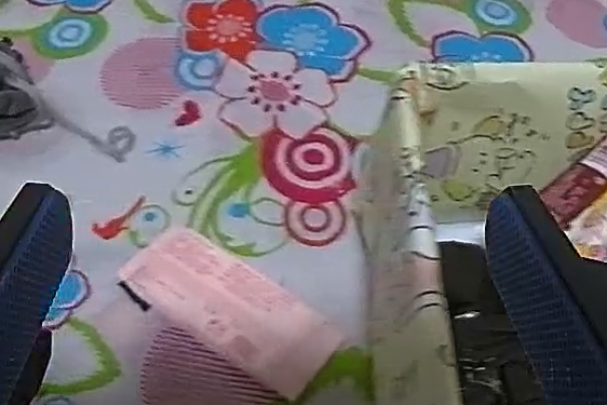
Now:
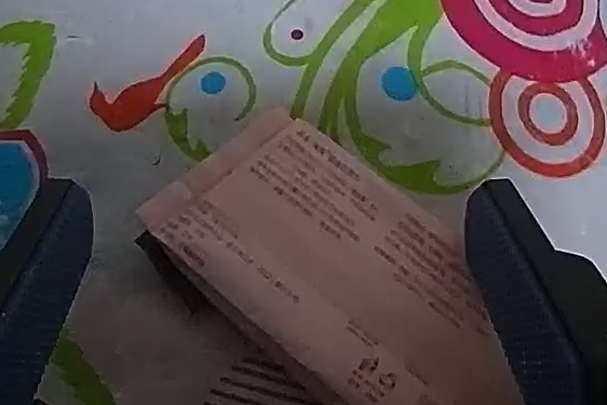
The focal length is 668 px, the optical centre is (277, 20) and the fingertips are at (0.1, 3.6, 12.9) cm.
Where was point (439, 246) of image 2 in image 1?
[248, 274]
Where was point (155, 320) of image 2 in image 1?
[127, 314]
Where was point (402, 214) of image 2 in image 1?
[233, 263]
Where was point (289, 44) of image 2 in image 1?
[185, 197]
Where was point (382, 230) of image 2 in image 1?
[223, 270]
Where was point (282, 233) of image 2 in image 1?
[179, 274]
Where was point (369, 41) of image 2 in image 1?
[224, 192]
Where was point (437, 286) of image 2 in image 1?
[247, 290]
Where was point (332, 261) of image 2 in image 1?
[201, 284]
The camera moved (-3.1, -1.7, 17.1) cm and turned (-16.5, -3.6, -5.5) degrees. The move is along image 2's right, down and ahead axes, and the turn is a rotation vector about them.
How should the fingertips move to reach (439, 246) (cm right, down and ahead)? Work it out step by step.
Same point in image 1: (248, 274)
Lens distortion: large, but it mostly cancels out here
With the camera's turn undone = (248, 274) rotated by (16.5, 3.6, 5.5) degrees = (277, 69)
Disparity in y = 69 − 246 = -177 px
Pixels from centre = 69 − 20 = 49 px
Depth = (focal length × move down − pixels from centre × move ahead) ÷ disparity = (668 × (-1.7) − 49 × 17.1) ÷ (-177) = (-1135.6 − 837.9) ÷ (-177) = -1973.5 ÷ (-177) = 11.1 cm
Right of the camera ≈ 2.9 cm
Down from the camera ≈ 4.0 cm
From the fingertips = (right, down, depth) − fingertips = (2.9, 4.0, 11.1) − (0.1, 3.6, 12.9) = (2.8, 0.4, -1.8) cm
Between the fingers? maybe
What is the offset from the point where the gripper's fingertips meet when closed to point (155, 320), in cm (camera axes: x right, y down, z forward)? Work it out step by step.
Same point in image 1: (127, 314)
Lens distortion: too large to triangulate
Estimated depth ≈ 11.6 cm
Right of the camera ≈ -2.3 cm
Down from the camera ≈ 5.7 cm
From the fingertips = (right, down, depth) − fingertips = (-2.3, 5.7, 11.6) − (0.1, 3.6, 12.9) = (-2.4, 2.1, -1.3) cm
Between the fingers? maybe
